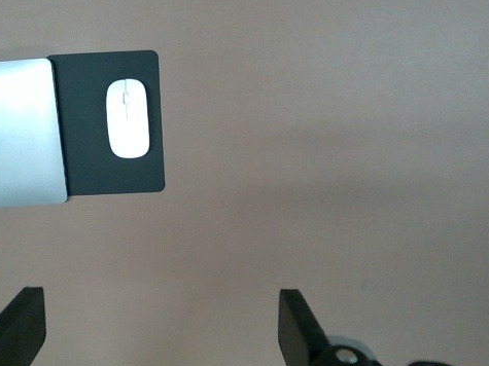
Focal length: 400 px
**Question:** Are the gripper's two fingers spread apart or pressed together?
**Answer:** Spread apart

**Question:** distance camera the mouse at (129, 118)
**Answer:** Estimated at 579 millimeters.

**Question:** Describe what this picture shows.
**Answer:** A white computer mouse rests on a dark pad beside a flat silver object on a plain beige-grey surface, with dark gripper fingers at the bottom edge.

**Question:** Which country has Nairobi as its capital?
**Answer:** Nairobi is the capital of Kenya.

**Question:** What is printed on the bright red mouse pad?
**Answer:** The pad isn't red; it's dark, nearly black.

